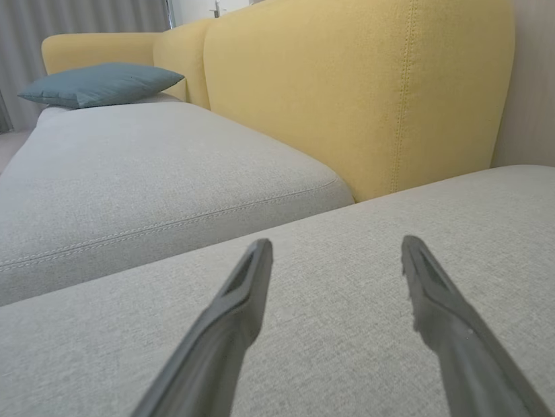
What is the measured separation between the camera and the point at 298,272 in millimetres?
244

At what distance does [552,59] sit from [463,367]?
0.70 meters

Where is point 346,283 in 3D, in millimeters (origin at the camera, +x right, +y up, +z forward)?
(48, -52, 222)

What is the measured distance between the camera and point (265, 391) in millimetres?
155

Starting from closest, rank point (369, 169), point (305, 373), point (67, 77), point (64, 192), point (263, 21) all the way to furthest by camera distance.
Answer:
point (305, 373), point (64, 192), point (369, 169), point (263, 21), point (67, 77)

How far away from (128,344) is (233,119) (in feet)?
3.49

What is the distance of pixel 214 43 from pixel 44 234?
1010mm

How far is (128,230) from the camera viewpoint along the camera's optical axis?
441 mm

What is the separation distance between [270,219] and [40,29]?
132.61 inches

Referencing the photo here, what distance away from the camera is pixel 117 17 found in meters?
3.08

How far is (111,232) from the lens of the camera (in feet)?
1.43

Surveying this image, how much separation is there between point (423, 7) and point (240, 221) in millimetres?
410

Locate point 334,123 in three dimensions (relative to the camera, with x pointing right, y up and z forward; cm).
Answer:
(11.2, 16.6, 63.8)

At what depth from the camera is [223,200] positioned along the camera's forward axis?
0.49 meters

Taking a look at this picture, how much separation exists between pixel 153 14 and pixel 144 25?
134mm

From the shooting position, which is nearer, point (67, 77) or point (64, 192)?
point (64, 192)

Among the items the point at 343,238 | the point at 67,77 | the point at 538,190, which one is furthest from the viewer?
the point at 67,77

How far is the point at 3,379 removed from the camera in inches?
7.41

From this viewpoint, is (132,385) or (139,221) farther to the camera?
(139,221)

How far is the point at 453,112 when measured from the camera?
1.700 feet

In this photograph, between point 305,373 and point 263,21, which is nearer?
point 305,373

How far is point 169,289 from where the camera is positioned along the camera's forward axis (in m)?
0.25

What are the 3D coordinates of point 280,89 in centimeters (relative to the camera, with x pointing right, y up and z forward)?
(0.9, 29.1, 82.4)
